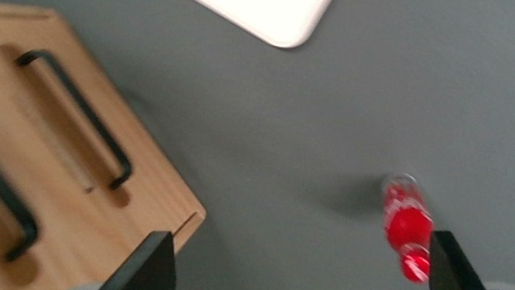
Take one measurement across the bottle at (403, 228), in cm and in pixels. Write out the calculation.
Actual span ≈ 5.1 cm
Edges: (384, 229), (431, 227)
Span in the image = sqrt((431 - 384)^2 + (229 - 227)^2) = 47 px
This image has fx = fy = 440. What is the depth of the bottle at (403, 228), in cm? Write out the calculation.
Distance = focal length * actual span / span in the image = 440 * 5.1 / 47 = 47.7 cm
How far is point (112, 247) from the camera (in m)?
0.411
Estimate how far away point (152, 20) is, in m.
0.564
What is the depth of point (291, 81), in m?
0.563
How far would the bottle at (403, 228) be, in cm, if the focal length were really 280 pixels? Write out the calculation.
Distance = focal length * actual span / span in the image = 280 * 5.1 / 47 = 30.4 cm
